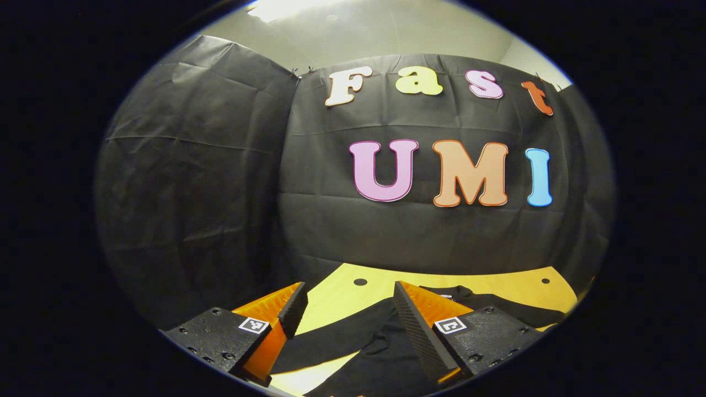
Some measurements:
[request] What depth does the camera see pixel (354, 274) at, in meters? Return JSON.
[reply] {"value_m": 0.618}
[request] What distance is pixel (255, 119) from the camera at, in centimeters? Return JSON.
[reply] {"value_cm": 68.9}
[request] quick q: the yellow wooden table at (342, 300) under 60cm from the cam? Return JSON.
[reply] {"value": true}
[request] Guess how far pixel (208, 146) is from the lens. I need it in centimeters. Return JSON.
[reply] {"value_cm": 46.4}
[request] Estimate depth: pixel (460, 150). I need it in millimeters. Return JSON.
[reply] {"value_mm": 584}
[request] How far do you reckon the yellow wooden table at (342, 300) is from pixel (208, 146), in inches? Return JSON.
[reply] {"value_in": 30.7}
